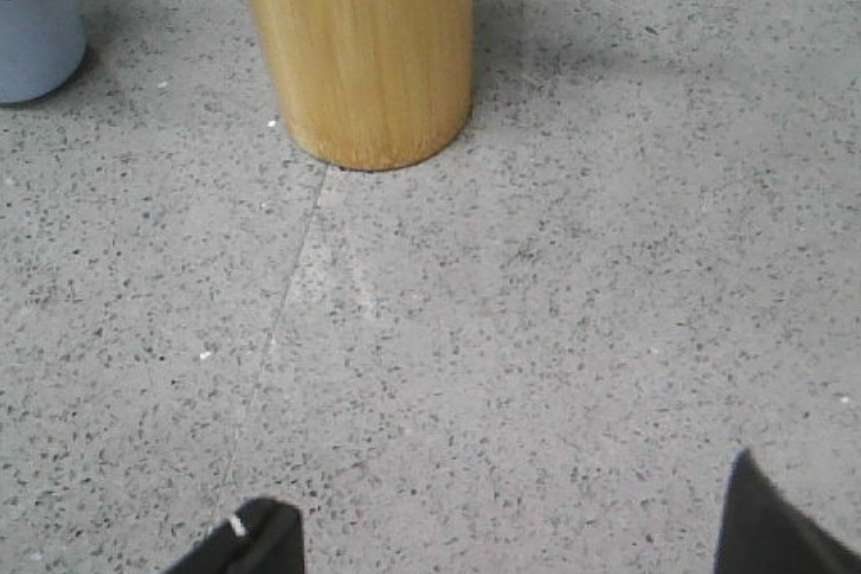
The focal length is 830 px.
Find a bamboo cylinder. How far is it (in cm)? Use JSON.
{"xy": [364, 19], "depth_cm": 27.0}
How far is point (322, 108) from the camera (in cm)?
30.7
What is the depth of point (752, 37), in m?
0.371
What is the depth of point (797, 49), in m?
0.367
